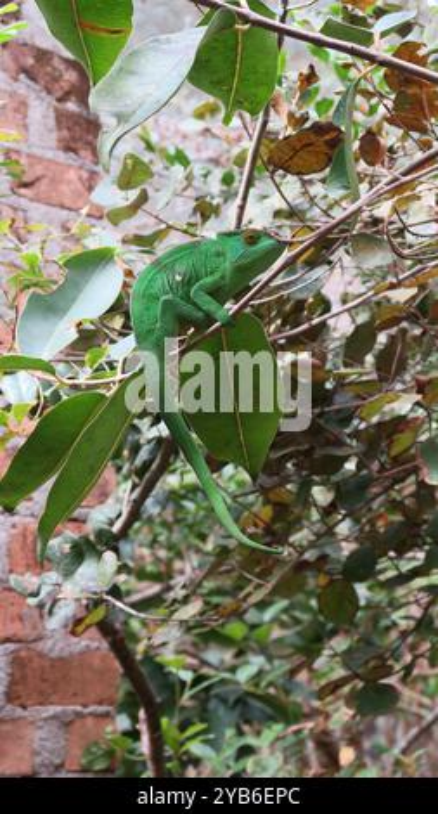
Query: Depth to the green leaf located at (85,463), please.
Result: 161.4 cm
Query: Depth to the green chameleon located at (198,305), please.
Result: 162.7 cm
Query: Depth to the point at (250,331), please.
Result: 168.7 cm
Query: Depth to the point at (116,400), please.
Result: 158.4 cm
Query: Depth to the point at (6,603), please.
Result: 233.0 cm
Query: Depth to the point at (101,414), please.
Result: 158.6 cm
